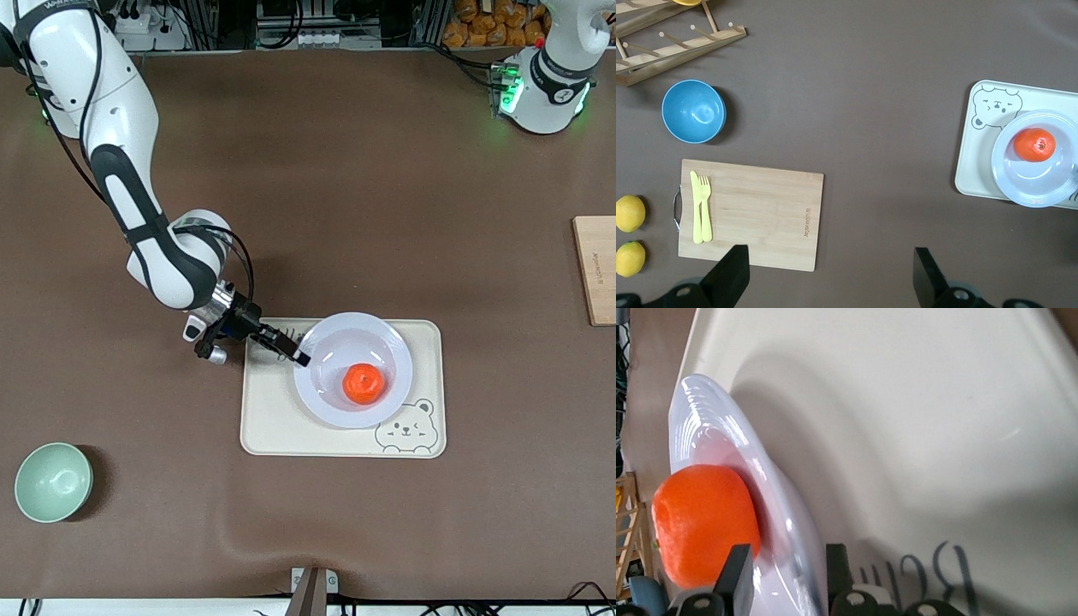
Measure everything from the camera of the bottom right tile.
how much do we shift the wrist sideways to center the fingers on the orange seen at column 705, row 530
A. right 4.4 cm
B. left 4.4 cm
B
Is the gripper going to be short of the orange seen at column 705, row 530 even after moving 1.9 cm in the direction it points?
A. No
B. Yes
B
